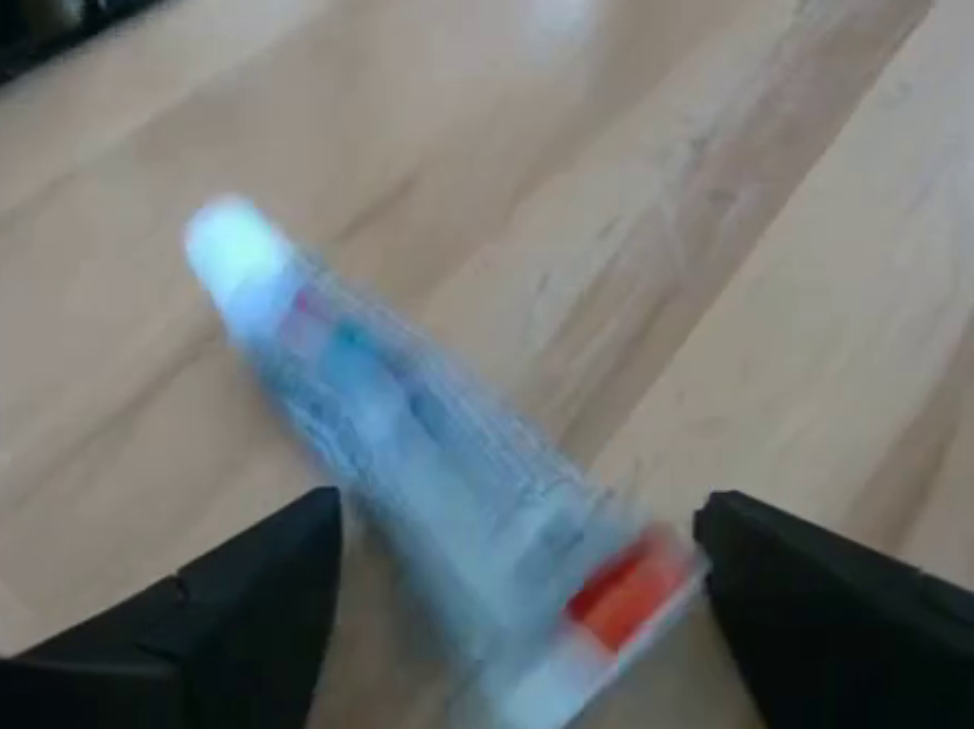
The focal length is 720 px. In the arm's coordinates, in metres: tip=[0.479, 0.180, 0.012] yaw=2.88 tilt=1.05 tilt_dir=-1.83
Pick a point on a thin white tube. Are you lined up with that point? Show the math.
Thin white tube: at (426, 454)
Spot straight below the gripper: (519, 517)
Gap right in the image ≈ -0.015 m
Gap up in the image ≈ 0.000 m
Image right, in the arm's axes = (cos(yaw), sin(yaw)) = (cos(2.88), sin(2.88)) = (-0.966, 0.259)
Image up, in the arm's axes = (-sin(yaw), cos(yaw)) = (-0.259, -0.966)
Move = gap right * image right + gap up * image up = -0.015 * (-0.966, 0.259) + 0.000 * (-0.259, -0.966) = (0.014, -0.004) m
Goal = tip + move = (0.479, 0.180) + (0.014, -0.004) = (0.493, 0.176) m
Length of the move = sqrt(0.014^2 + (-0.004)^2) = 0.015 m
Lined up (within 0.02 m)? 0.015 < 0.02, so yes
